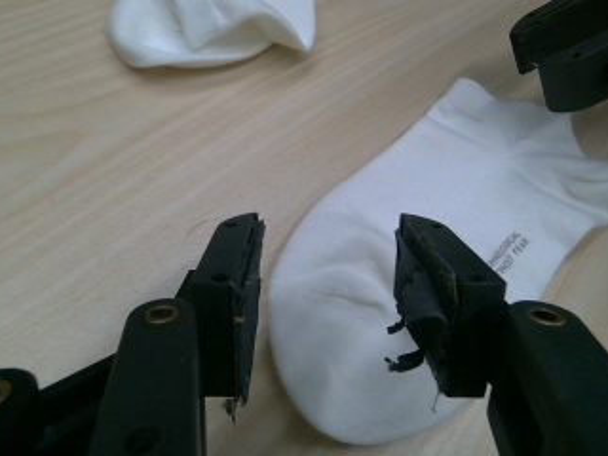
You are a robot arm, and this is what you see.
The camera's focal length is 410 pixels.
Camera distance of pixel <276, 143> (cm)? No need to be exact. 17
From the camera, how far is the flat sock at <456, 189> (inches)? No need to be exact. 7
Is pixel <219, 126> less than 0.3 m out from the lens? Yes.
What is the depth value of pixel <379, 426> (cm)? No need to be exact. 12
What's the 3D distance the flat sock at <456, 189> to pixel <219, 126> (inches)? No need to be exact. 4
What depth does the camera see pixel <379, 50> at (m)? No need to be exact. 0.22
